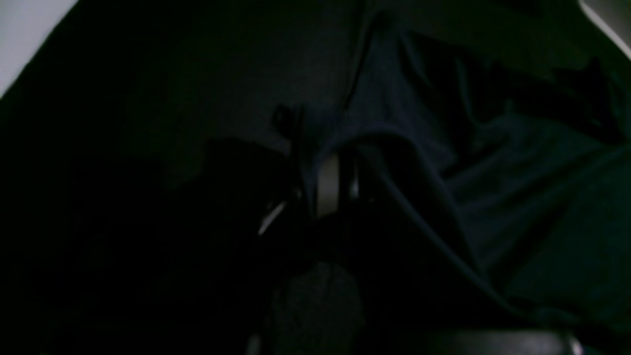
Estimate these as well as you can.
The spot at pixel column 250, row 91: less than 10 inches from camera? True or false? True.
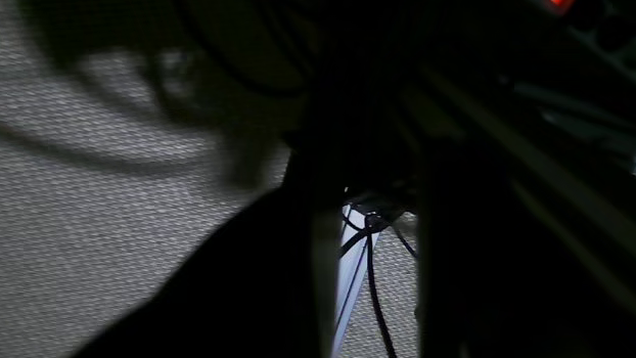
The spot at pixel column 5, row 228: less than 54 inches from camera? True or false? True.
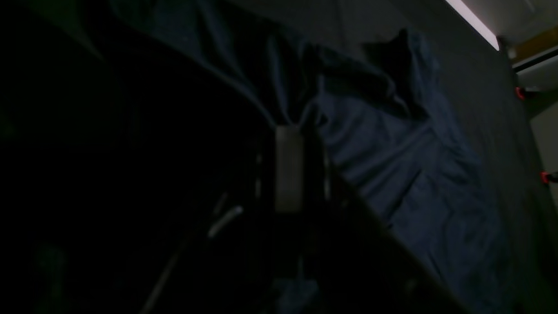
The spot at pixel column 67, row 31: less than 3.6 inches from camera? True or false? False.
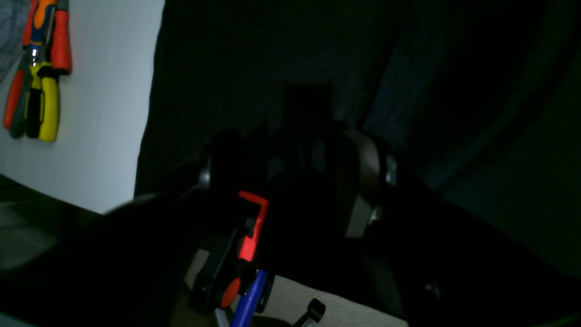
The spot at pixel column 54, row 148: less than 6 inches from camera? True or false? False.
